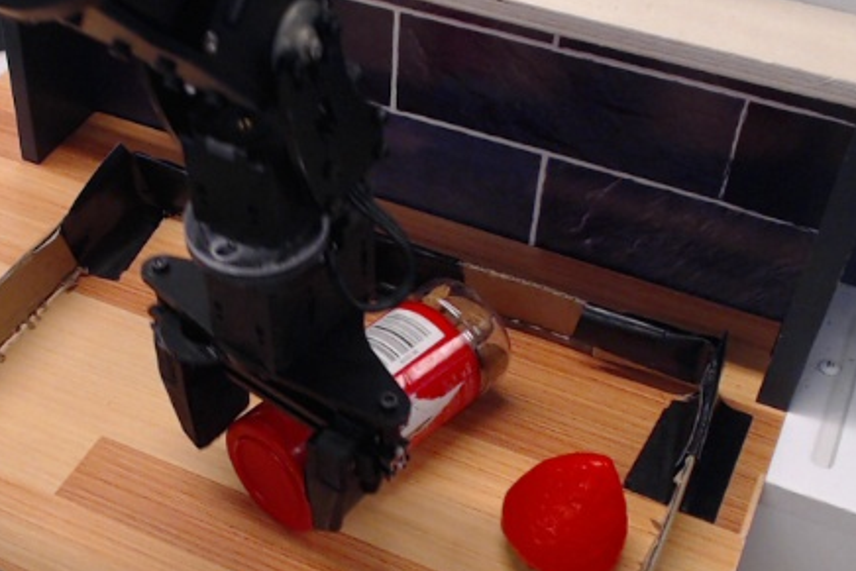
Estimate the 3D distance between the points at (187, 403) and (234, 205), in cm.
10.6
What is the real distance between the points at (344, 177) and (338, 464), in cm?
8.7
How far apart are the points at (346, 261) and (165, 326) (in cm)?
7.0
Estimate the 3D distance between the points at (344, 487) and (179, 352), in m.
0.07
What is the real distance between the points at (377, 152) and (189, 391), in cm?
11.2
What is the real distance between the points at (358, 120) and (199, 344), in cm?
10.7
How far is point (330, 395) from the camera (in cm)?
34.2
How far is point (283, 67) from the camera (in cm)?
26.4
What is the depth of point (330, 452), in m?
0.35
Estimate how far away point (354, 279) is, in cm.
35.4
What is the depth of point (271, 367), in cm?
34.6
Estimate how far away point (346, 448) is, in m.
0.35
